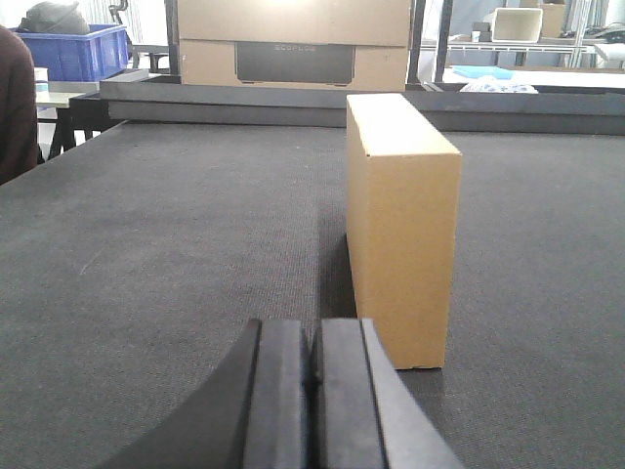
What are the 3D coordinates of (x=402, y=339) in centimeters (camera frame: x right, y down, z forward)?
(6.9, 8.3, 32.5)

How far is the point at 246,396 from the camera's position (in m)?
0.083

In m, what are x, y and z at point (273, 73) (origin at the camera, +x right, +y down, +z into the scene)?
(-0.055, -0.299, 1.026)

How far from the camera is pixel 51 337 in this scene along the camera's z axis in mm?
358

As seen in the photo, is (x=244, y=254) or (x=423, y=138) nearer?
(x=423, y=138)

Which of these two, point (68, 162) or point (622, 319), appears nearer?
point (622, 319)

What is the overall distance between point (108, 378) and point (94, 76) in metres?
1.574

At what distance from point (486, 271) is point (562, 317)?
0.270 ft

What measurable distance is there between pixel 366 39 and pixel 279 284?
723mm

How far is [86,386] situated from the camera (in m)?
0.311

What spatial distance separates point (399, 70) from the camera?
40.06 inches

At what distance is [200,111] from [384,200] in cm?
83.1

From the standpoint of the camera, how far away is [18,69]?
39.23 inches

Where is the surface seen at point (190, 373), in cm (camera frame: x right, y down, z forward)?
(-7.2, 10.5, 32.1)

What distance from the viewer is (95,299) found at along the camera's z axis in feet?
1.330

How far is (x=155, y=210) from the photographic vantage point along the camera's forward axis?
59.3 centimetres

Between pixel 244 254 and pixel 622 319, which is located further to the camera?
pixel 244 254

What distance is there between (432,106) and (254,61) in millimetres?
384

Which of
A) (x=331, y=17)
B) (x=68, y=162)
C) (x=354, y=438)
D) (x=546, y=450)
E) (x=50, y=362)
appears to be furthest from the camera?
(x=331, y=17)

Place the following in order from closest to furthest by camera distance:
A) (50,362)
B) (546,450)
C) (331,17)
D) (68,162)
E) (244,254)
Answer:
(546,450) < (50,362) < (244,254) < (68,162) < (331,17)

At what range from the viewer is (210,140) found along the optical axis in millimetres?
921

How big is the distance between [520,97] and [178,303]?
34.37 inches

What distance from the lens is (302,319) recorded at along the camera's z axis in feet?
1.235
